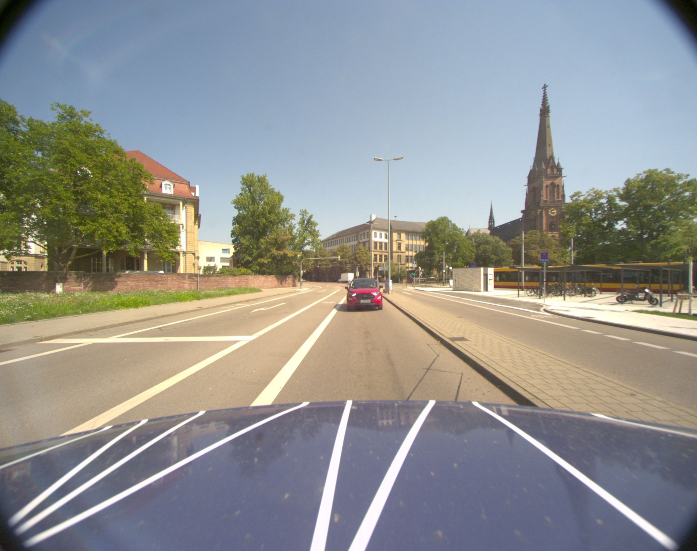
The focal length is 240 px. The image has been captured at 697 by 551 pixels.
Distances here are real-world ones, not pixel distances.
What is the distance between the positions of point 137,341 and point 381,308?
10258mm

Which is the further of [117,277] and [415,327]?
[117,277]

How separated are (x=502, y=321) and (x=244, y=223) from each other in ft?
168

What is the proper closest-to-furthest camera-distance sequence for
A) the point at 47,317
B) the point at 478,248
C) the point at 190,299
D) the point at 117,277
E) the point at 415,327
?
1. the point at 415,327
2. the point at 47,317
3. the point at 190,299
4. the point at 117,277
5. the point at 478,248

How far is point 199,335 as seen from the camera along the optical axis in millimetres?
7992

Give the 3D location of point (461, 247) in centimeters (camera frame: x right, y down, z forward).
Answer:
(3365, -914, 7359)

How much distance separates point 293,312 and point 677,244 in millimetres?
17780

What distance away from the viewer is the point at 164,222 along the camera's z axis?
3065cm

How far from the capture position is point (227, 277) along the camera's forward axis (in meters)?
34.9

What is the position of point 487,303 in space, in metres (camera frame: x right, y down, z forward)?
(9.73, 1.74, 17.27)

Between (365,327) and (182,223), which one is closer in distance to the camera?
(365,327)

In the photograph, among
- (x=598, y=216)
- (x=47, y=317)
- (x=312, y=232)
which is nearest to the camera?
(x=47, y=317)

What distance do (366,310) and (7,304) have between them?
59.6ft

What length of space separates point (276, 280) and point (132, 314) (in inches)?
1219

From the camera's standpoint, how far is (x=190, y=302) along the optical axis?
17302mm

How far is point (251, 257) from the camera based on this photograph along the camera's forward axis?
62.1 meters

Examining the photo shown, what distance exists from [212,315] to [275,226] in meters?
40.6

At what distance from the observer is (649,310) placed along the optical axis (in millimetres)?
14074

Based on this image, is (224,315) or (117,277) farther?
(117,277)

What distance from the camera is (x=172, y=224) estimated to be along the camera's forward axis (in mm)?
32895

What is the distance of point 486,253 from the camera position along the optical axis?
75004 millimetres

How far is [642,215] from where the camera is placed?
42868 mm

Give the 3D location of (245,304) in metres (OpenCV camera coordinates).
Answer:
(-7.67, 1.94, 17.98)
